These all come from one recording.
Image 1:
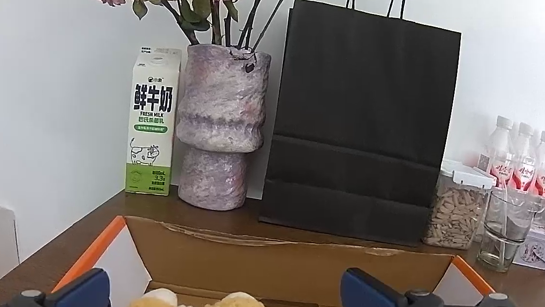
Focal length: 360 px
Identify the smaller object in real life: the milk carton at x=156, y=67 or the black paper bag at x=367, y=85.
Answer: milk carton
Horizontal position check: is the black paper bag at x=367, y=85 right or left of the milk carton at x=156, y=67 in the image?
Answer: right
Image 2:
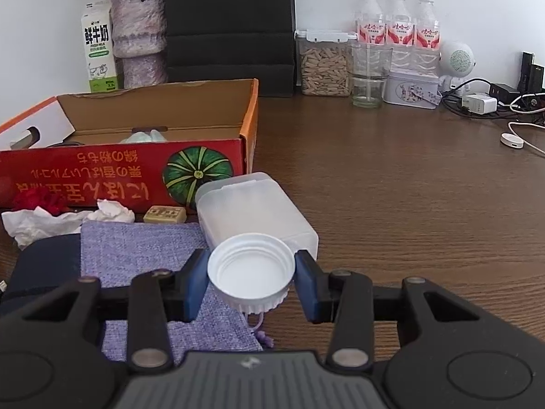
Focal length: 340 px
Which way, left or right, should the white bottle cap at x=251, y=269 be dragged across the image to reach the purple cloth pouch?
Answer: left
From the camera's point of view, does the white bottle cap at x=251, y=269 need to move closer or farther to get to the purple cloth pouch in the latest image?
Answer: farther
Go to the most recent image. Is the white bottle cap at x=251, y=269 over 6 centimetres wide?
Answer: no
